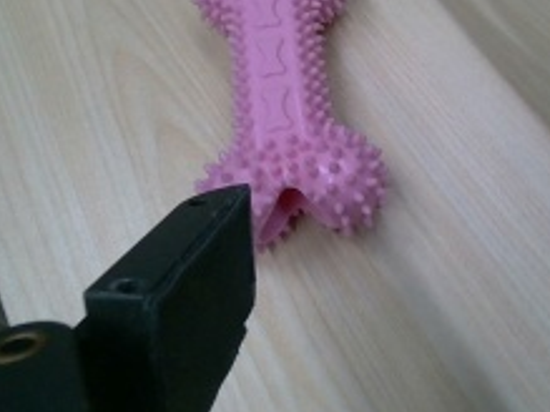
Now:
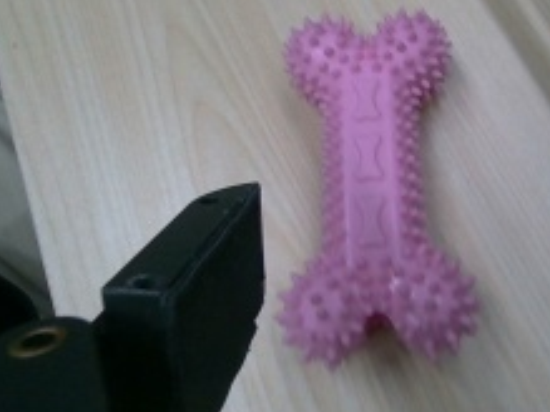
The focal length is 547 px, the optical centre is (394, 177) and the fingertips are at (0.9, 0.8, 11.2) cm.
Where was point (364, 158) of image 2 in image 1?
[268, 58]
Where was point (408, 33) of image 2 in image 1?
out of view
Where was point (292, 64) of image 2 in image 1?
out of view
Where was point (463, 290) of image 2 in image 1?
[368, 156]
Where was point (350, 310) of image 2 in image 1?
[260, 184]
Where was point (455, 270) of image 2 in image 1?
[359, 141]
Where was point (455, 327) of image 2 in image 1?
[362, 189]
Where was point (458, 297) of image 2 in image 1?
[362, 161]
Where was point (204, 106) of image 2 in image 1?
[123, 54]
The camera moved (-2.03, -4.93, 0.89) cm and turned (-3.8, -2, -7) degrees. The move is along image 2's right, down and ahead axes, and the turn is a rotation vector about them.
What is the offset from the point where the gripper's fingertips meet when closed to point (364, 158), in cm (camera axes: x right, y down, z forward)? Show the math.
In image 1: (268, 58)
Lens distortion: small
Corrected for the turn = (268, 58) rotated by (3.8, 2, 7) degrees = (304, 7)
Disparity in y = 7 − 158 = -151 px
Pixels from centre = 7 − 177 = -170 px
Depth = (focal length × move down − pixels from centre × move ahead) ÷ disparity = (547 × (-4.93) − (-170) × 0.89) ÷ (-151) = (-2696.71 − (-151.3)) ÷ (-151) = -2545.41 ÷ (-151) = 16.9 cm
Right of the camera = (x − centre x) × depth ÷ focal length = (364 − 394) × 16.9 ÷ 547 = -0.9 cm
Down from the camera = (y − centre y) × depth ÷ focal length = (158 − 177) × 16.9 ÷ 547 = -0.6 cm
Offset = (right, down, depth) − fingertips = (-0.9, -0.6, 16.9) − (0.9, 0.8, 11.2) = (-1.8, -1.4, 5.7) cm
Between the fingers? no
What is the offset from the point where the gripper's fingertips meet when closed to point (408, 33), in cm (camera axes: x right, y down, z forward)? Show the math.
In image 1: out of view, so can't triangulate
Depth by eye ≈ 18.3 cm
Right of the camera = (x − centre x) × depth ÷ focal length = (408 − 394) × 18.3 ÷ 547 = 0.5 cm
Down from the camera = (y − centre y) × depth ÷ focal length = (33 − 177) × 18.3 ÷ 547 = -4.8 cm
Offset = (right, down, depth) − fingertips = (0.5, -4.8, 18.3) − (0.9, 0.8, 11.2) = (-0.4, -5.6, 7.1) cm
Between the fingers? no
